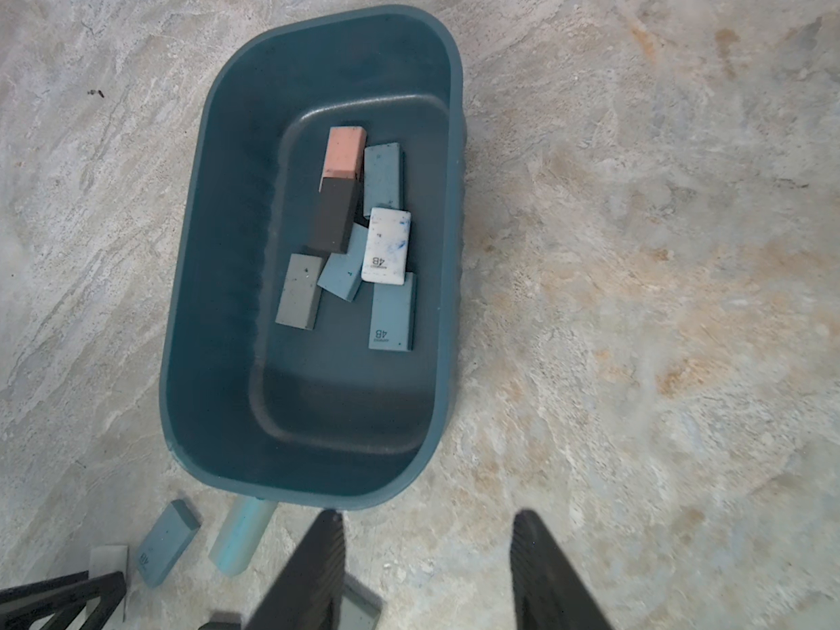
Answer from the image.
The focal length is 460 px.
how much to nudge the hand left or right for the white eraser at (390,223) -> Left 0.027 m.
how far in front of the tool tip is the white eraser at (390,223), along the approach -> 0.201 m.
